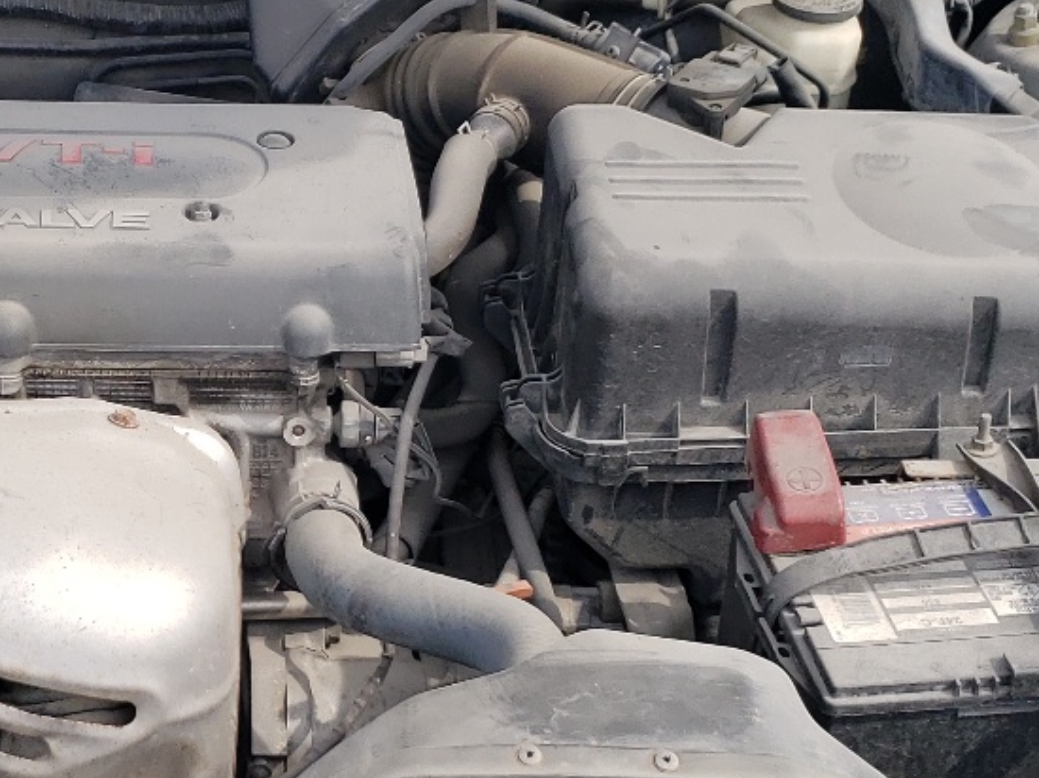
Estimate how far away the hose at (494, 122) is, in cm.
131.1
